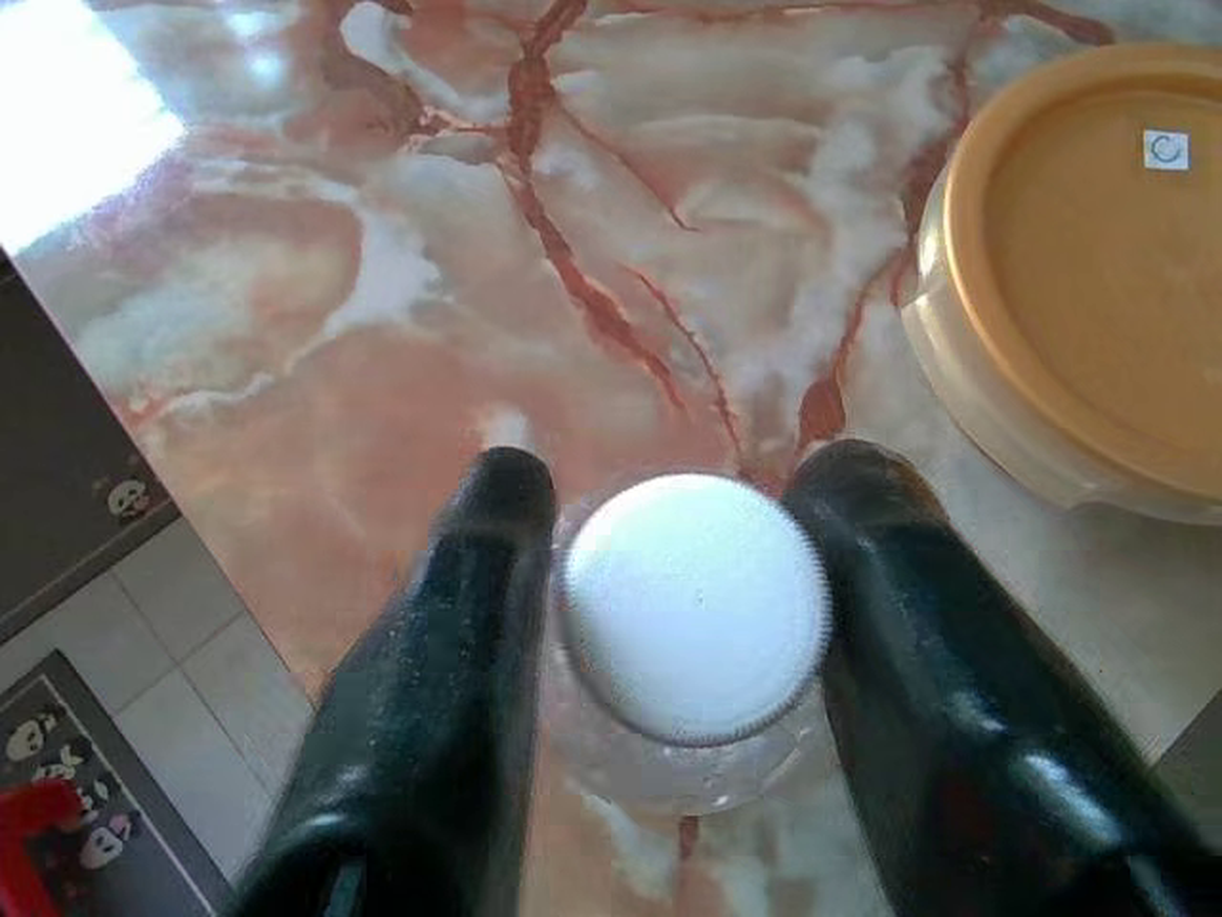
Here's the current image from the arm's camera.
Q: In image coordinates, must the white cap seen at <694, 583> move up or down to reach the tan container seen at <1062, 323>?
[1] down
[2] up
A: 2
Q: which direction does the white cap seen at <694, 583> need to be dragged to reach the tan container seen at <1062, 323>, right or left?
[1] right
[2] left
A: 1
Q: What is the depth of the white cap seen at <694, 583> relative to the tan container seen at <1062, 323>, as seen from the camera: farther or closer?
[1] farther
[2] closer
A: 2
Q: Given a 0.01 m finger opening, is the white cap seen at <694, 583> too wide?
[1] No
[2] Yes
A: 2
